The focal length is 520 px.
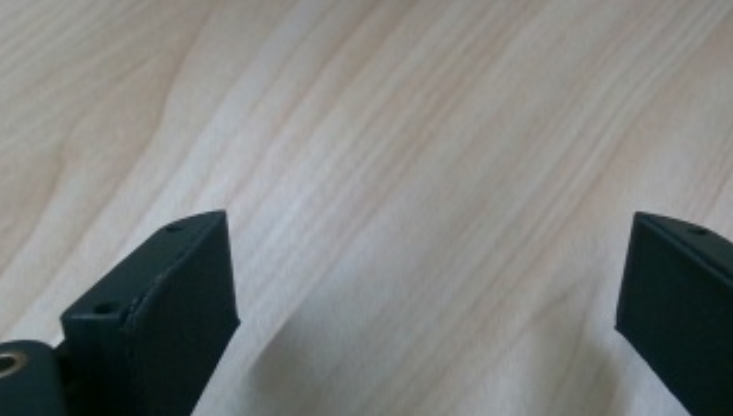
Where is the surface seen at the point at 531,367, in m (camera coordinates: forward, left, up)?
(0.104, -0.034, -0.033)

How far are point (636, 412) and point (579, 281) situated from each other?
29 mm

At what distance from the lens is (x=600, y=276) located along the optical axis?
0.112 meters

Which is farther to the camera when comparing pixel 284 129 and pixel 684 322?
pixel 284 129

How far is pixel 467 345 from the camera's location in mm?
107

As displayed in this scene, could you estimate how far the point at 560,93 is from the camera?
0.454ft

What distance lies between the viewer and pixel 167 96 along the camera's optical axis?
0.149 m

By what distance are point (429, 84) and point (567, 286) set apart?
0.217ft

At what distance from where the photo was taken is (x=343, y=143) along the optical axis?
5.35 inches

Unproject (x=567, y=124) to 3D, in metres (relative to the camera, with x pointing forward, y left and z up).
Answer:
(0.133, -0.052, 0.022)

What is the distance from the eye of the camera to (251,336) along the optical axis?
11.2 cm

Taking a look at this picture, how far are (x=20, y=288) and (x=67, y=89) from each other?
6.1 cm

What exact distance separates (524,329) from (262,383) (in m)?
0.057

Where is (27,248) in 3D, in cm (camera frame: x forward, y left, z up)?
(12.8, 8.2, -1.0)

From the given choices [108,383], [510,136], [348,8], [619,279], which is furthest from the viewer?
[348,8]

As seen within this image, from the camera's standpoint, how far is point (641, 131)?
5.14 inches

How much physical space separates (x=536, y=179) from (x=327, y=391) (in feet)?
0.231

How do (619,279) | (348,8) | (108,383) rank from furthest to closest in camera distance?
(348,8), (619,279), (108,383)

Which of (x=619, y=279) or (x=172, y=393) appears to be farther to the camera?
(x=619, y=279)

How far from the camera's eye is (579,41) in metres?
0.147

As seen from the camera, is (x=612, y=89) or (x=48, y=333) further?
(x=612, y=89)

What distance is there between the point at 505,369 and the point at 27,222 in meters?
0.121

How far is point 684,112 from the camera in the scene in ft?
0.434
